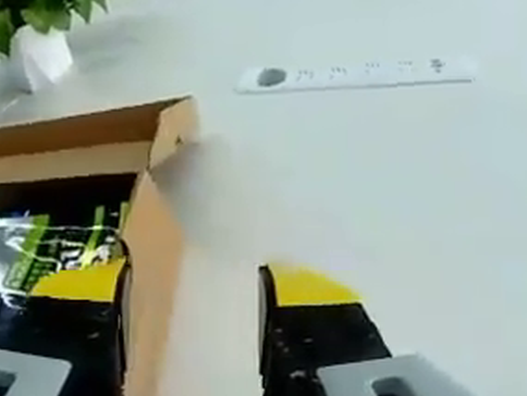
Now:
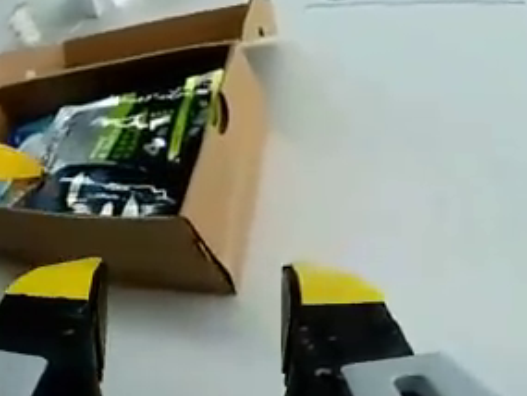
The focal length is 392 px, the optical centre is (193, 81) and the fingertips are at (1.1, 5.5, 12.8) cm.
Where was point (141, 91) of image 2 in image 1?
[54, 214]
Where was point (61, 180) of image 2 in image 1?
out of view
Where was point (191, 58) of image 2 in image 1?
[100, 184]
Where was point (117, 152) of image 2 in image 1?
[29, 282]
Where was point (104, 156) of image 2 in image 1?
[17, 285]
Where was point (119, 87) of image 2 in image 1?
[36, 203]
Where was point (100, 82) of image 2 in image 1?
[21, 192]
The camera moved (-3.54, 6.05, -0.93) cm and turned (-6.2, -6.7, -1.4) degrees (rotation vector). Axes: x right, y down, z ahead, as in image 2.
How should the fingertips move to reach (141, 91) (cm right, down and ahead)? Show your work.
In image 1: (54, 214)
Lens distortion: too large to triangulate
Estimated depth ≈ 31.3 cm
Right of the camera = (x - centre x) × depth / focal length = (141 - 193) × 31.3 / 392 = -4.2 cm
Down from the camera = (y - centre y) × depth / focal length = (91 - 81) × 31.3 / 392 = 0.8 cm
From the fingertips = (right, down, depth) - fingertips = (-4.2, 0.8, 31.3) - (1.1, 5.5, 12.8) = (-5.3, -4.7, 18.5) cm
Between the fingers? no
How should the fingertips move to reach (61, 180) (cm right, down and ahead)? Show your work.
In image 1: out of view, so can't triangulate
Estimated depth ≈ 25.3 cm
Right of the camera ≈ -9.0 cm
Down from the camera ≈ 6.8 cm
From the fingertips = (right, down, depth) - fingertips = (-9.0, 6.8, 25.3) - (1.1, 5.5, 12.8) = (-10.1, 1.3, 12.5) cm
Between the fingers? no
